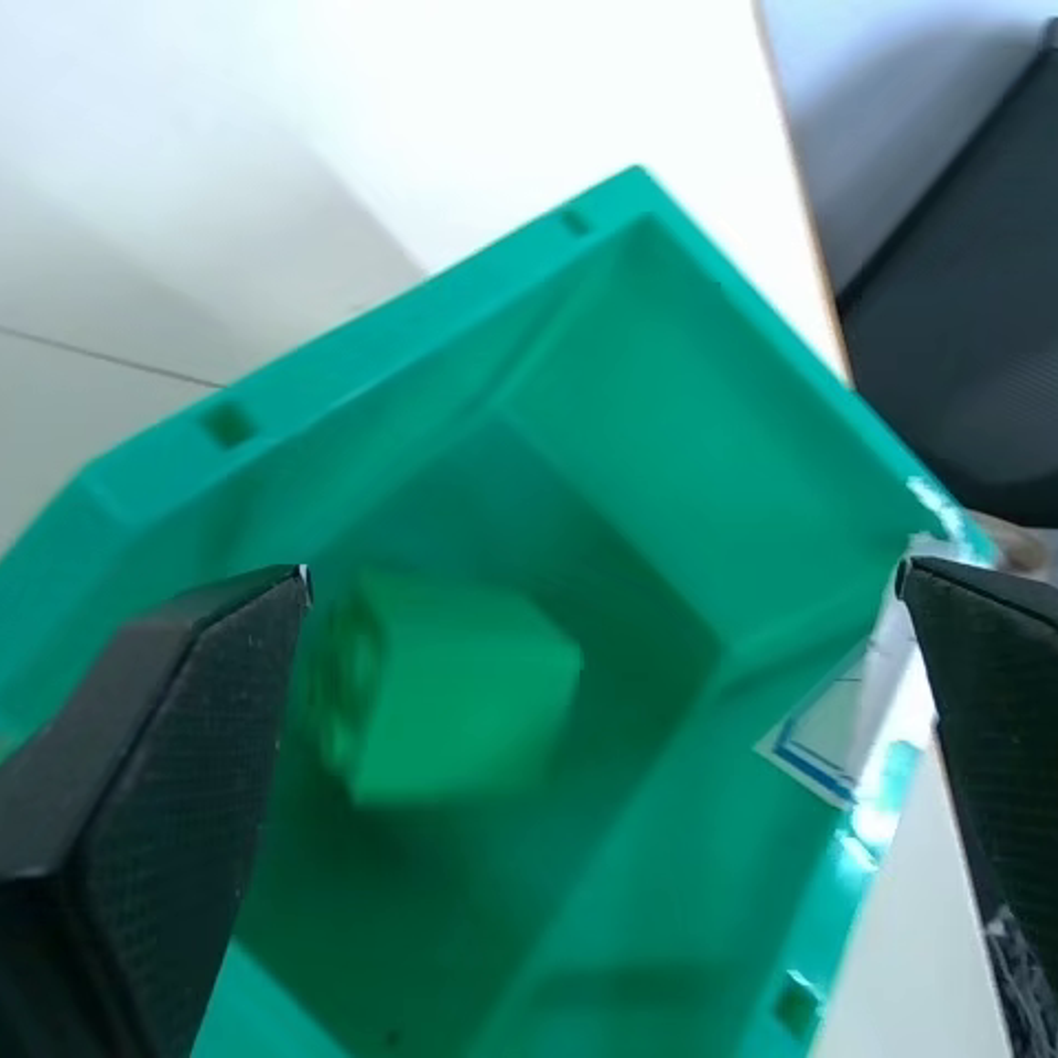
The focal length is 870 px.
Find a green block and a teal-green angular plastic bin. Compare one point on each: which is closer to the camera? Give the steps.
Green block: pixel (426, 721), depth ≈ 19.2 cm
Teal-green angular plastic bin: pixel (571, 920), depth ≈ 22.4 cm
Depths: 19.2 < 22.4
Closer to the camera: green block
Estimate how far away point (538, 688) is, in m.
0.207
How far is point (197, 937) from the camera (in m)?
0.072
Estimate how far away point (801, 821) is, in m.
0.193
